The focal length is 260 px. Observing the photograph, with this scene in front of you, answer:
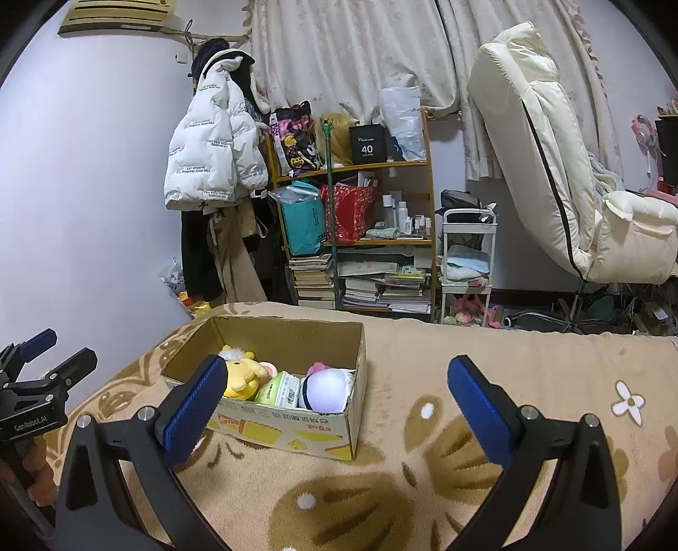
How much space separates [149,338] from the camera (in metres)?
1.10

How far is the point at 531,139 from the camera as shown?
45.2cm

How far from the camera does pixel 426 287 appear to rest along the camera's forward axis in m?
1.13

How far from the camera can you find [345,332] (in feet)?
1.12

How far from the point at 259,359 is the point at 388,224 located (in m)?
0.91

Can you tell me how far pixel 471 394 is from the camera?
82 millimetres

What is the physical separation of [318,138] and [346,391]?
1095 millimetres

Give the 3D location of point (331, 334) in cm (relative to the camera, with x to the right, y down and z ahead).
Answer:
(-0.8, 7.1, 34.9)

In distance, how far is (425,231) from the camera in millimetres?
1061

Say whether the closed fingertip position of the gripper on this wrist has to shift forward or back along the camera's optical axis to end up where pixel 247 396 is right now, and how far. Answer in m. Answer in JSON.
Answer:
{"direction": "forward", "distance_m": 0.149}

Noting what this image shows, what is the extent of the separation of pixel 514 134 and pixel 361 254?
82.0 centimetres

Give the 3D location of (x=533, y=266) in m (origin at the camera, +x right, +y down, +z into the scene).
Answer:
(1.041, -0.081, 1.103)

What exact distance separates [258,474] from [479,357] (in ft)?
1.26

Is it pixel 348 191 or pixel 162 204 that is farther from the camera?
pixel 162 204

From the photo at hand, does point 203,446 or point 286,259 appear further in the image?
point 286,259

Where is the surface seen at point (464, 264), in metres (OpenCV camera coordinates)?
(0.478, -0.066, 0.903)

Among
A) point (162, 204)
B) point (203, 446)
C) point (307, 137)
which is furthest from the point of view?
point (162, 204)

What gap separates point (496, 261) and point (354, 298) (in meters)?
0.77

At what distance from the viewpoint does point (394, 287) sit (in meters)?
1.18

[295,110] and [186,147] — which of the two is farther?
[295,110]

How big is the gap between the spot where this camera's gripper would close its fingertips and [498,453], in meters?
0.09

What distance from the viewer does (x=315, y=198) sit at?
1.06 m

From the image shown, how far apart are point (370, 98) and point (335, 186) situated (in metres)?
0.45

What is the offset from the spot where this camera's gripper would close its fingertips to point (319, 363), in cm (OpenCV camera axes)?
(-2.6, 7.9, 22.6)

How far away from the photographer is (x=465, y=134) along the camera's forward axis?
2.998 ft

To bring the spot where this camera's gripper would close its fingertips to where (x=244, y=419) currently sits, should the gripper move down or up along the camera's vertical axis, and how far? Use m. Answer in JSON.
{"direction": "down", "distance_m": 0.119}

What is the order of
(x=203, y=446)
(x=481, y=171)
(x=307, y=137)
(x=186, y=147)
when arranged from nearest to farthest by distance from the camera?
(x=203, y=446) → (x=186, y=147) → (x=481, y=171) → (x=307, y=137)
